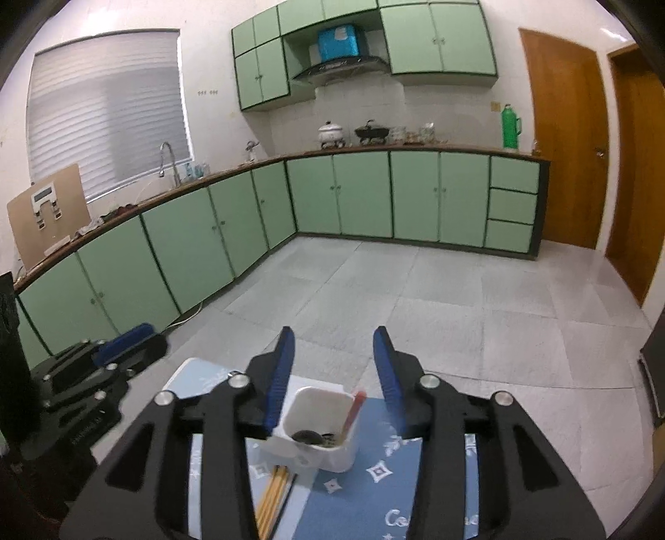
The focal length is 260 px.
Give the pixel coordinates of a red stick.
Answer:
[353, 408]

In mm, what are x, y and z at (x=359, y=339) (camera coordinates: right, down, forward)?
(121, 321, 1176)

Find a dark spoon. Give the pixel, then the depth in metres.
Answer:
[307, 435], 0.213 metres

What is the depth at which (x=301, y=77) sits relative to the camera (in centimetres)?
167.8

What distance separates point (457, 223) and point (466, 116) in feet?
3.266

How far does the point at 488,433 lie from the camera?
0.062 meters

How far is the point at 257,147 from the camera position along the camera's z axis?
232.5cm

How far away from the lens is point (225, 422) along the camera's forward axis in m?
0.063

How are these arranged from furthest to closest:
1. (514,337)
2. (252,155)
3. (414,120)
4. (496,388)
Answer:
(252,155)
(414,120)
(514,337)
(496,388)

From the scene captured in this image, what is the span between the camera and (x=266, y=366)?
0.315ft

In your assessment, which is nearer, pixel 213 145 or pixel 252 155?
pixel 213 145

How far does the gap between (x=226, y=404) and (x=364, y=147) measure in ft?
6.514

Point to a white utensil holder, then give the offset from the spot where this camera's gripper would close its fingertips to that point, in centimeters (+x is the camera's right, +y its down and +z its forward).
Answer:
(332, 457), offset (-0.2, 15.6, 8.4)

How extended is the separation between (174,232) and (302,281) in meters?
0.893

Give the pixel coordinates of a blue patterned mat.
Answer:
(374,499)

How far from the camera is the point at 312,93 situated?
6.813ft

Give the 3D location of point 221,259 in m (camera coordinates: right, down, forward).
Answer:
(-0.763, -0.082, 1.613)

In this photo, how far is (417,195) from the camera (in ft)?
5.698

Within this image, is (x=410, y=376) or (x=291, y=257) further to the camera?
(x=291, y=257)

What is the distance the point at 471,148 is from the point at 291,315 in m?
1.587

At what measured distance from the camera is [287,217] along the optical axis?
2257mm
